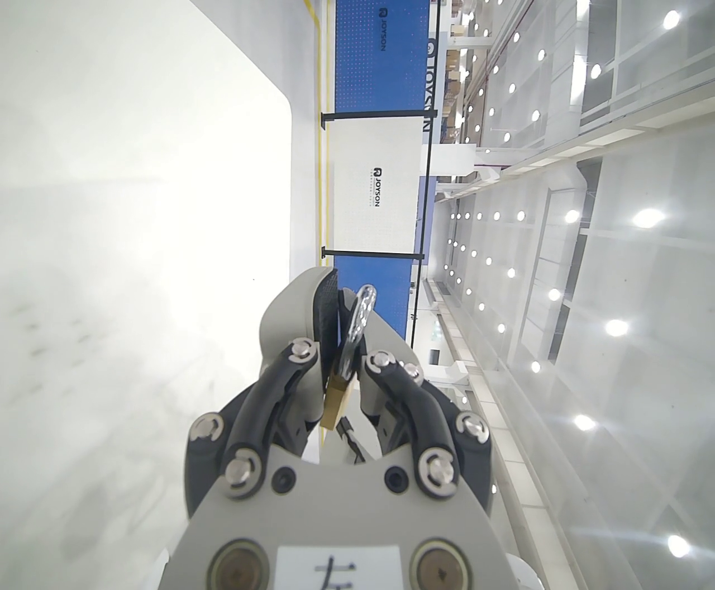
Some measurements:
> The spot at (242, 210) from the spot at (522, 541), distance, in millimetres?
I get 10460 mm.
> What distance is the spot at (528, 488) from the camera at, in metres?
The camera is 7.503 m from the spot at (528, 488).
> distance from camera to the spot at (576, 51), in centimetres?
687.5 cm.
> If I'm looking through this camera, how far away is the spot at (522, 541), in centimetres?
The camera is 667.3 cm from the spot at (522, 541).
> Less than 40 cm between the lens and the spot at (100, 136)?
yes
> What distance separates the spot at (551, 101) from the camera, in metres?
Approximately 7.905 m.
